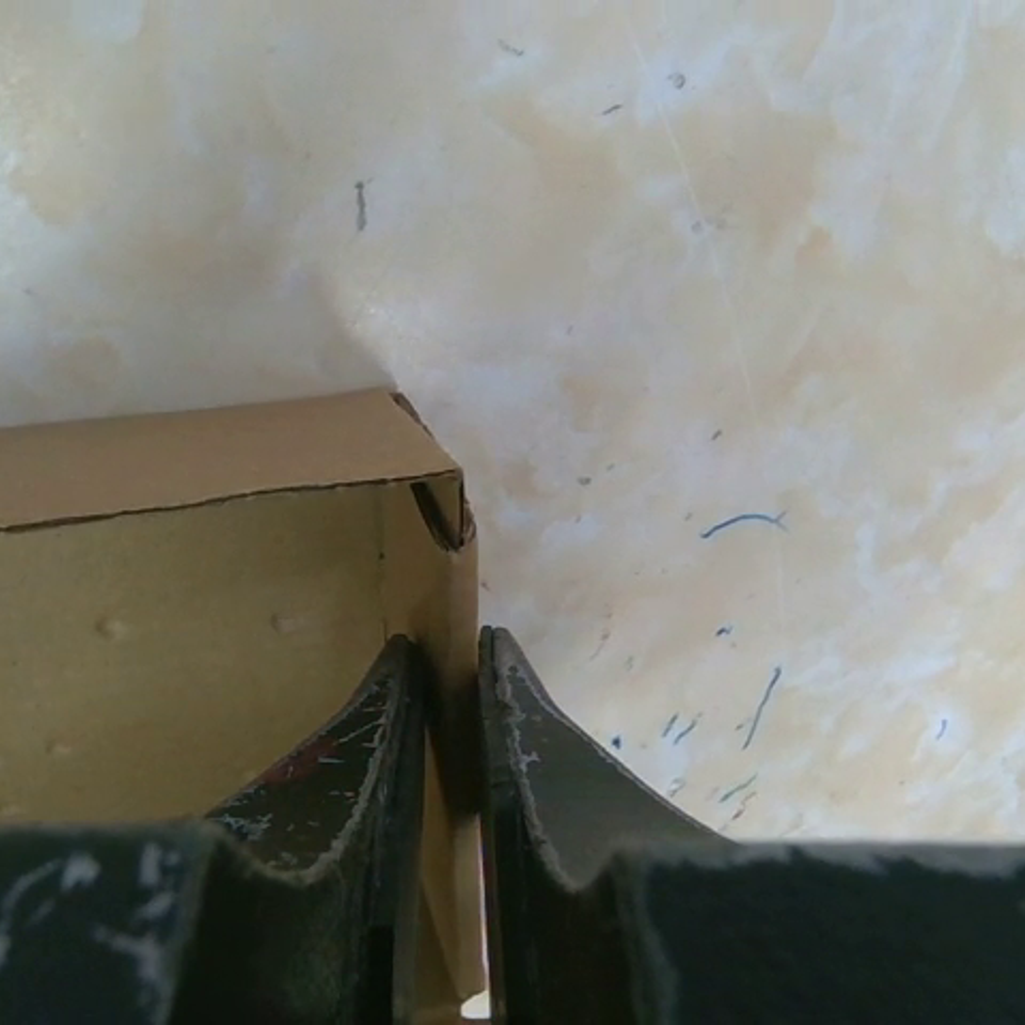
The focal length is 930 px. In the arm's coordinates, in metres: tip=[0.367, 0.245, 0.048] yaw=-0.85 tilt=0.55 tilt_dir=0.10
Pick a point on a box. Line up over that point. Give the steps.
Box: pixel (28, 624)
Where the gripper would land: (404, 566)
Error right in the image ≈ -0.065 m
Error up in the image ≈ 0.002 m
Image right, in the arm's axes = (cos(yaw), sin(yaw)) = (cos(-0.85), sin(-0.85)) = (0.660, -0.751)
Image up, in the arm's axes = (-sin(yaw), cos(yaw)) = (0.751, 0.660)
Move = error right × image right + error up × image up = -0.065 × (0.660, -0.751) + 0.002 × (0.751, 0.660) = (-0.041, 0.050) m
Goal = tip + move = (0.367, 0.245) + (-0.041, 0.050) = (0.326, 0.295) m
Distance to move = √((-0.041)² + 0.050²) = 0.065 m
Already lined up (within 0.02 m)? 0.065 ≥ 0.02, so no
